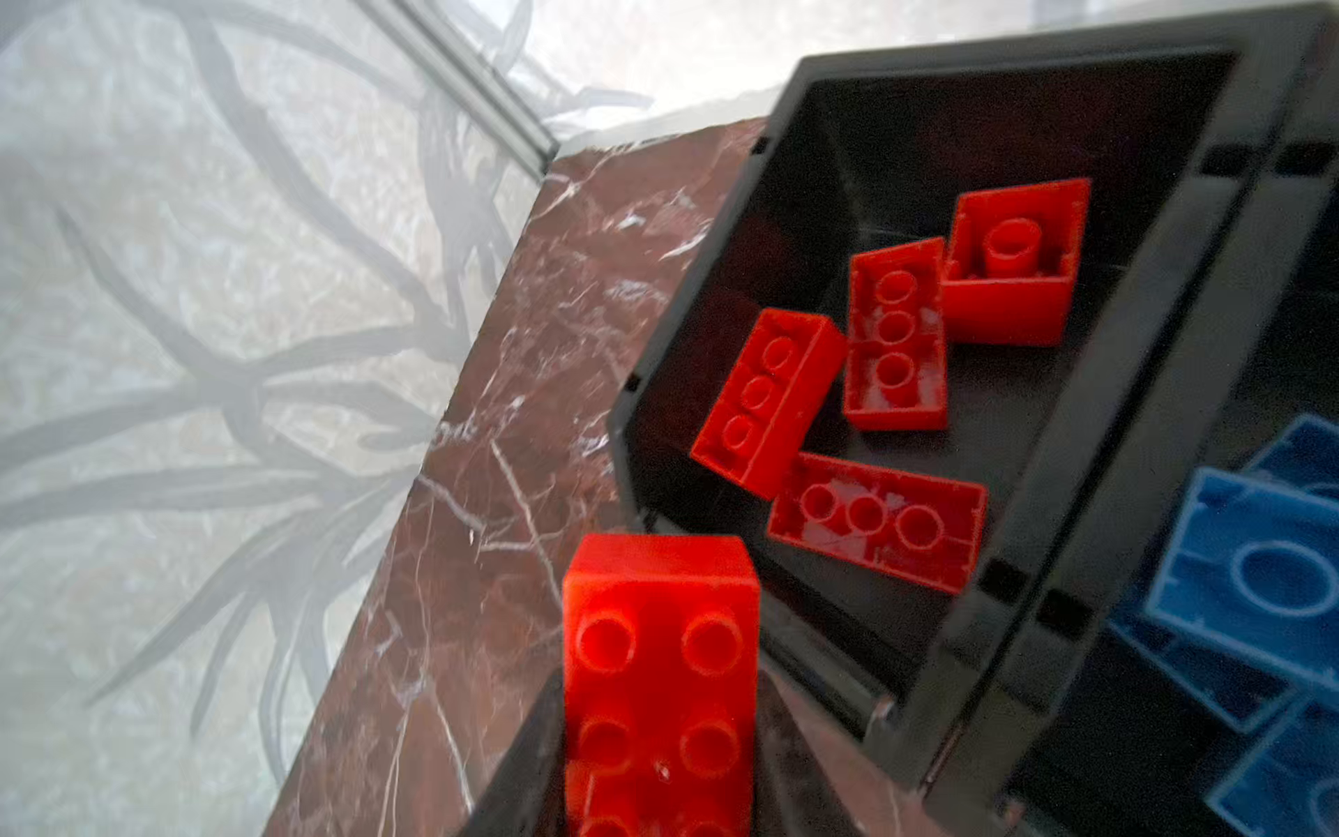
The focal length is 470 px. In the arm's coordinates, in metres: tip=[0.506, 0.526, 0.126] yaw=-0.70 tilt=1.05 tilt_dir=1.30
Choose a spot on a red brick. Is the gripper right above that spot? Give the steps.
Red brick: at (657, 653)
Going straight down, the gripper lands at: (791, 681)
Error right in the image ≈ 0.015 m (measured in the arm's xy plane; from this camera angle, the point appears left of the landing spot)
Error up in the image ≈ 0.005 m
Image right, in the arm's axes = (cos(yaw), sin(yaw)) = (cos(-0.70), sin(-0.70)) = (0.765, -0.644)
Image up, in the arm's axes = (-sin(yaw), cos(yaw)) = (0.644, 0.765)
Move = error right × image right + error up × image up = 0.015 × (0.765, -0.644) + 0.005 × (0.644, 0.765) = (0.015, -0.006) m
Target = tip + move = (0.506, 0.526) + (0.015, -0.006) = (0.521, 0.520) m
Distance to move = √(0.015² + (-0.006)²) = 0.016 m
Lined up (within 0.02 m)? 0.016 < 0.02, so yes
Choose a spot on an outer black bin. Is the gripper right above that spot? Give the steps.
Outer black bin: at (978, 116)
Going straight down, the gripper lands at: (791, 681)
Error right in the image ≈ 0.087 m
Error up in the image ≈ 0.142 m
Image right, in the arm's axes = (cos(yaw), sin(yaw)) = (cos(-0.70), sin(-0.70)) = (0.765, -0.644)
Image up, in the arm's axes = (-sin(yaw), cos(yaw)) = (0.644, 0.765)
Move = error right × image right + error up × image up = 0.087 × (0.765, -0.644) + 0.142 × (0.644, 0.765) = (0.158, 0.053) m
Target = tip + move = (0.506, 0.526) + (0.158, 0.053) = (0.664, 0.579) m
Distance to move = √(0.158² + 0.053²) = 0.167 m
Lined up (within 0.02 m)? 0.167 ≥ 0.02, so no
